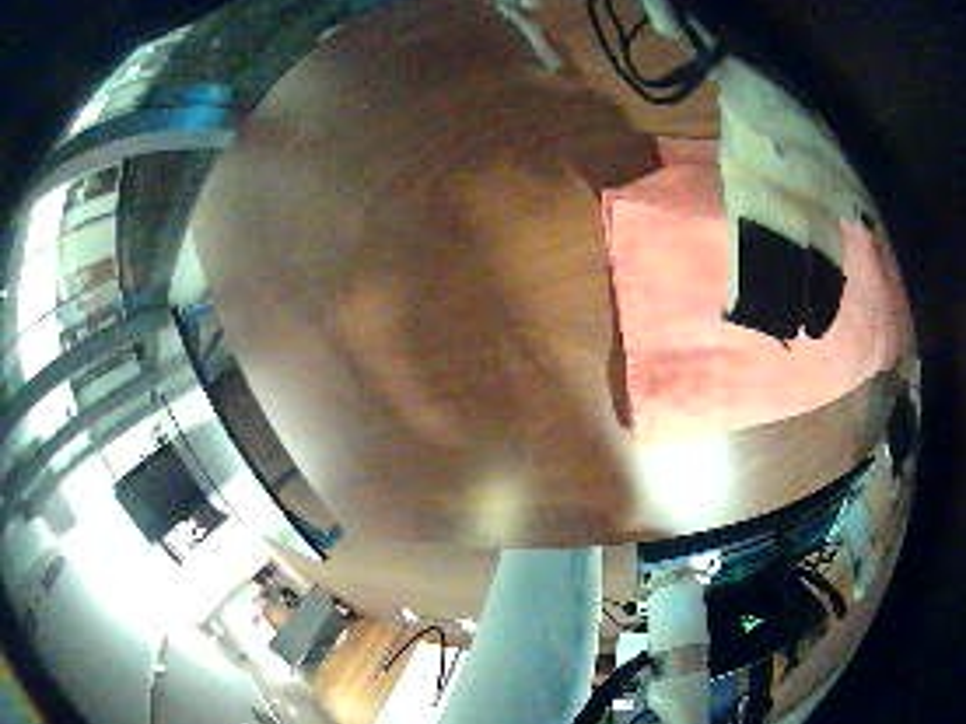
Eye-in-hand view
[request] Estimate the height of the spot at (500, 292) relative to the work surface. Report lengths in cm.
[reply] Its height is 0.0 cm.
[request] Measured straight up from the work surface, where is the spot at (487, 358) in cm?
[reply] It's 0.0 cm up.
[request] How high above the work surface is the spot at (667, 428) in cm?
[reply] Its height is 2.3 cm.
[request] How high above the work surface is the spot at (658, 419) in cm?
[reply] It's 2.4 cm up.
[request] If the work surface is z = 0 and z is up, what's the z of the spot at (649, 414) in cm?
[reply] Its height is 2.3 cm.
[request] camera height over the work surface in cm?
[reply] It's 17.7 cm up.
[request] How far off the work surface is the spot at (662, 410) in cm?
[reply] It's 2.2 cm up.
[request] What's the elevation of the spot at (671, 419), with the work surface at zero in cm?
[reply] Its height is 2.2 cm.
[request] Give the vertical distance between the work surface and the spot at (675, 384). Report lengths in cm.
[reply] Its height is 1.6 cm.
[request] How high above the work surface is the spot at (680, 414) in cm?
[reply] Its height is 2.1 cm.
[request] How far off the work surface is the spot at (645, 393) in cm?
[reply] It's 1.8 cm up.
